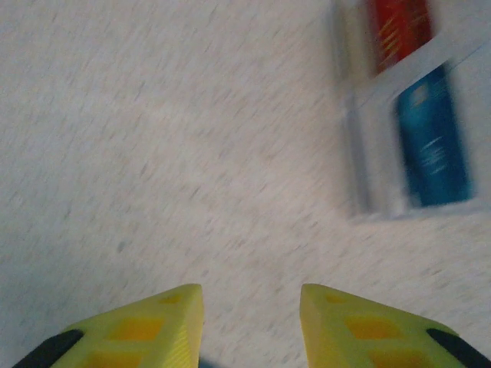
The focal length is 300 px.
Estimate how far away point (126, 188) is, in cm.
27.8
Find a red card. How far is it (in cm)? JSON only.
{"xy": [398, 27], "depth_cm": 20.8}
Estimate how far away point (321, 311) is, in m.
0.071
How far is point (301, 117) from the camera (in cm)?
26.4
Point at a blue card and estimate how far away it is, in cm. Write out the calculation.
Position in the image: (431, 149)
Endpoints: (417, 81), (443, 204)
Size in pixels = sqrt((443 - 417)^2 + (204 - 81)^2) = 126 px
Real size ≈ 8.2 cm
Distance = focal length * real size / size in pixels = 300 * 8.2 / 126 = 19.5 cm
